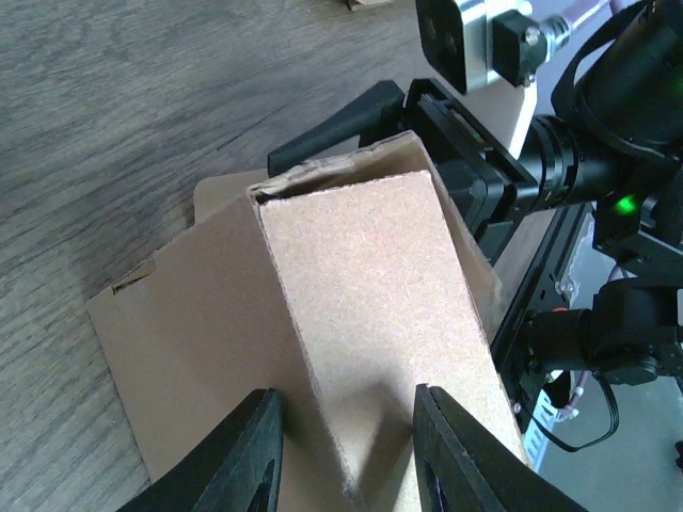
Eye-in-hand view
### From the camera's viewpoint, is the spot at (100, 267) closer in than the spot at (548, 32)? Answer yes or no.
no

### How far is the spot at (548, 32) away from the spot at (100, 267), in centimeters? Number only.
23.6

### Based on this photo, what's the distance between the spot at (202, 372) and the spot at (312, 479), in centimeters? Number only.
5.1

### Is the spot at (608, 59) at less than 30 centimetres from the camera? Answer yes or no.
yes

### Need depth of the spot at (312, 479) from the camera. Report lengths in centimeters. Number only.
9.1

